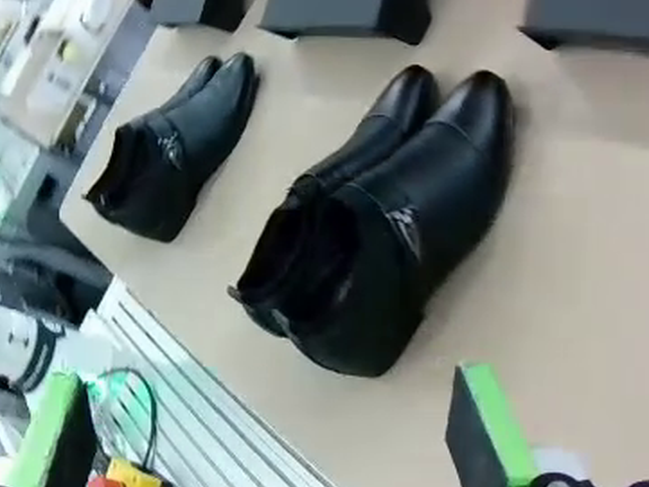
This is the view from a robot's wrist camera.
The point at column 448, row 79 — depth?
59.4 cm
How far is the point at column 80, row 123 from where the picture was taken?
196.2 cm
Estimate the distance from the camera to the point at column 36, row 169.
196.1 cm
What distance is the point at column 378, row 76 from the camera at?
66.6 cm
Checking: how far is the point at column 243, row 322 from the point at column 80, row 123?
155.0 cm
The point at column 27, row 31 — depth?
278.8 cm
